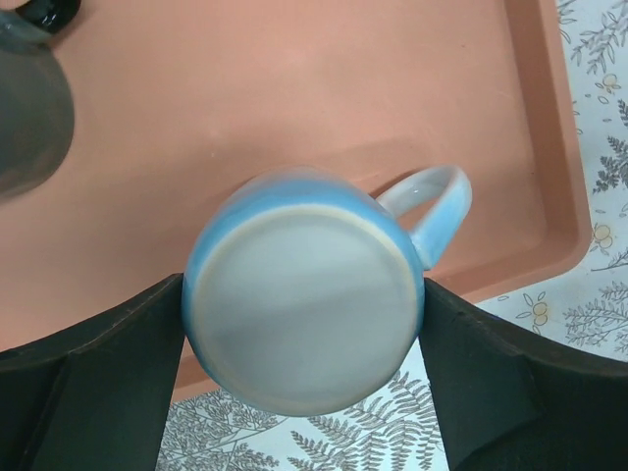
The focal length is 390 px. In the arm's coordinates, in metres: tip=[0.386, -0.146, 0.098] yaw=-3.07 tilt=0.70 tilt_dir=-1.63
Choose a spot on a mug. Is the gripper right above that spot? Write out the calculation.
Mug: at (304, 279)
Where the gripper would land: (302, 285)
Offset right in the picture: about -0.002 m
Offset up in the picture: about 0.012 m
Picture right, in the arm's axes = (cos(yaw), sin(yaw)) = (cos(-3.07), sin(-3.07)) = (-0.997, -0.072)
Picture up, in the arm's axes = (-sin(yaw), cos(yaw)) = (0.072, -0.997)
Move = offset right * picture right + offset up * picture up = -0.002 * (-0.997, -0.072) + 0.012 * (0.072, -0.997) = (0.003, -0.012) m
Goal = tip + move = (0.386, -0.146) + (0.003, -0.012) = (0.389, -0.158) m
Distance to move = sqrt(0.003^2 + (-0.012)^2) = 0.012 m
Lined up (within 0.02 m)? 0.012 < 0.02, so yes
